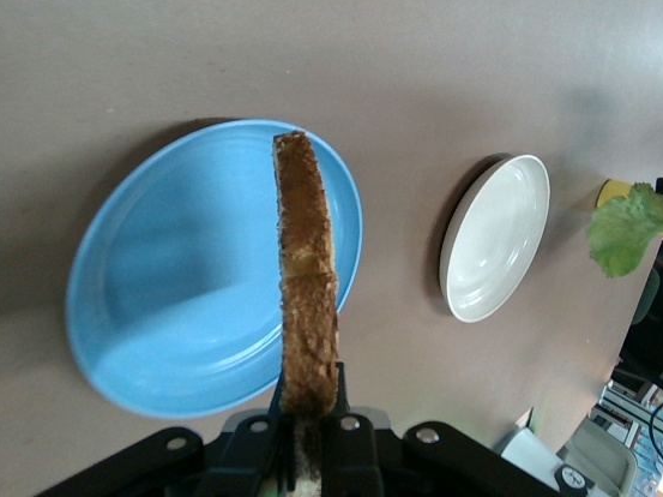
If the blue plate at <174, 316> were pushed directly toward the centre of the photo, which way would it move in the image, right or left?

right

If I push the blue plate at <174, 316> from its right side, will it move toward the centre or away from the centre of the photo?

away from the centre

